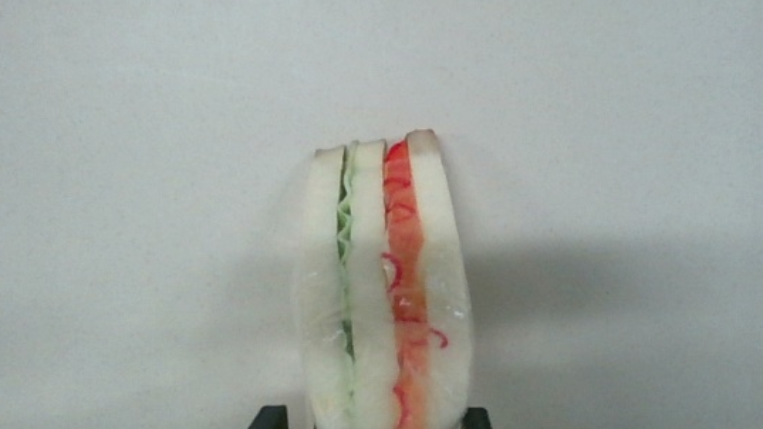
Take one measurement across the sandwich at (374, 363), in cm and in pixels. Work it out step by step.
Real span ~ 4.8 cm
Endpoints: (305, 370), (472, 355)
Span in the image = sqrt((472 - 305)**2 + (370 - 355)**2) = 168 px
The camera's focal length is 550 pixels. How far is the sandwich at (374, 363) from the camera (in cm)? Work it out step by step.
Distance = focal length * real span / span in the image = 550 * 4.8 / 168 = 15.7 cm
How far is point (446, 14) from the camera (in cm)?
20.4
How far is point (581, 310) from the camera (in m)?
0.227
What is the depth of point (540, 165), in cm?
21.6
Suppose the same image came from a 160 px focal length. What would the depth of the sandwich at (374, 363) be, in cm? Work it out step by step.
Distance = focal length * real span / span in the image = 160 * 4.8 / 168 = 4.6 cm
